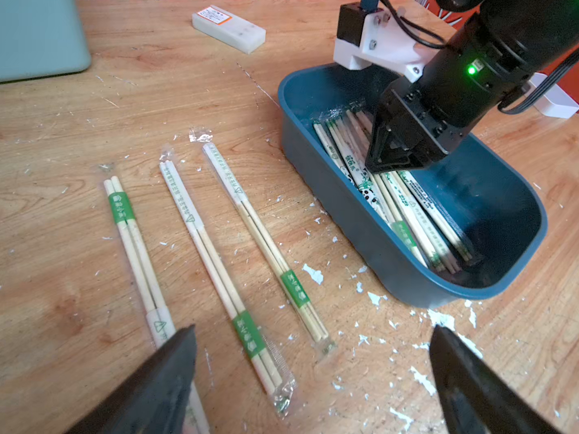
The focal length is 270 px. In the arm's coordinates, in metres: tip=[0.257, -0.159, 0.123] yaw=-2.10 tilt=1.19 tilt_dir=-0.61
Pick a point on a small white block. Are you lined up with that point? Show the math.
Small white block: at (214, 21)
Going straight down, the gripper lands at: (276, 384)
Error right in the image ~ -0.125 m
Error up in the image ~ 0.403 m
Image right, in the arm's axes = (cos(yaw), sin(yaw)) = (cos(-2.10), sin(-2.10)) = (-0.505, -0.863)
Image up, in the arm's axes = (-sin(yaw), cos(yaw)) = (0.863, -0.505)
Move = error right * image right + error up * image up = -0.125 * (-0.505, -0.863) + 0.403 * (0.863, -0.505) = (0.411, -0.096) m
Target = tip + move = (0.257, -0.159) + (0.411, -0.096) = (0.668, -0.255) m
Distance to move = sqrt(0.411**2 + (-0.096)**2) = 0.422 m
Lined up (within 0.02 m)? 0.422 >= 0.02, so no
